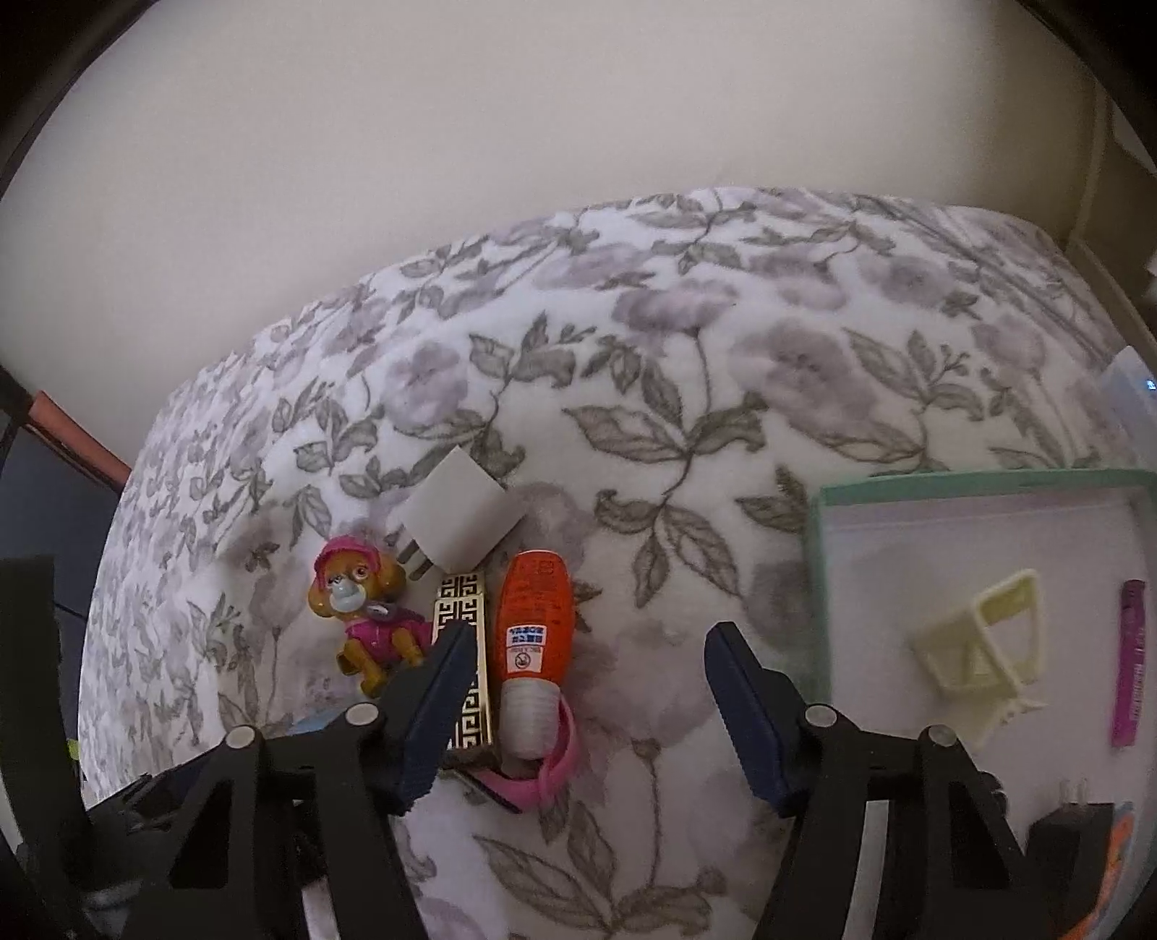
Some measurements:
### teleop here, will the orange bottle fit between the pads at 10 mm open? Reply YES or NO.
NO.

